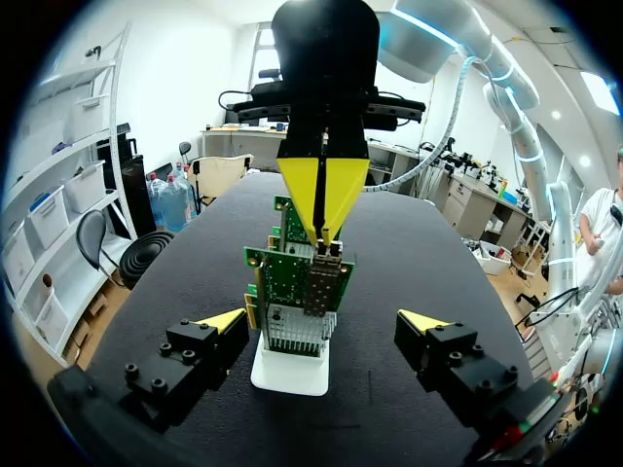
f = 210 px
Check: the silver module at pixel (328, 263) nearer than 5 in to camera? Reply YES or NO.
YES

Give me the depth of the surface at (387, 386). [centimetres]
It's about 17.6 cm away.

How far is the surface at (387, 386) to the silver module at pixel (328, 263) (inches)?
~7.2 in

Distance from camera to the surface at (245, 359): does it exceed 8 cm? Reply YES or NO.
YES

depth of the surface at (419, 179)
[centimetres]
The surface at (419, 179) sits about 246.5 cm away.

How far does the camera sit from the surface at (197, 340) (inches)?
Roughly 2.5 in.

